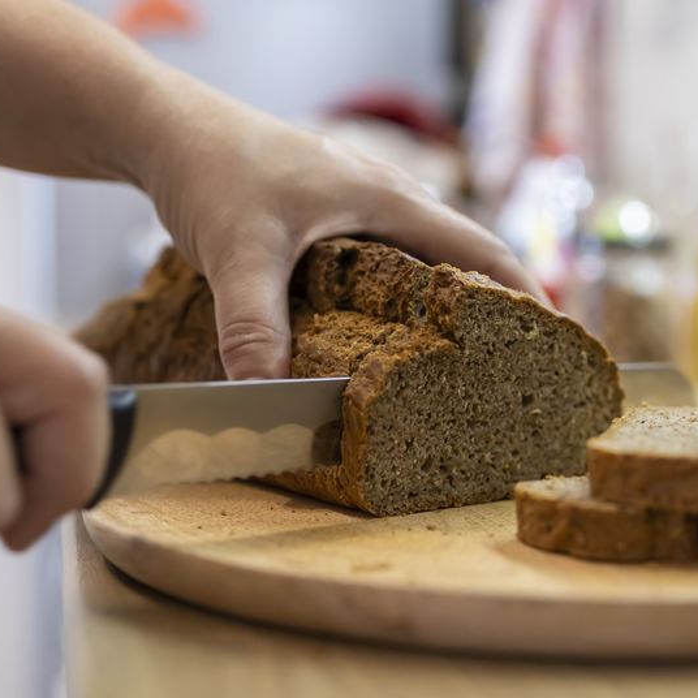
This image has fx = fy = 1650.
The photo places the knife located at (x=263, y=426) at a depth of 60.7 cm.
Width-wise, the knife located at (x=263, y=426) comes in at 3.2 cm.
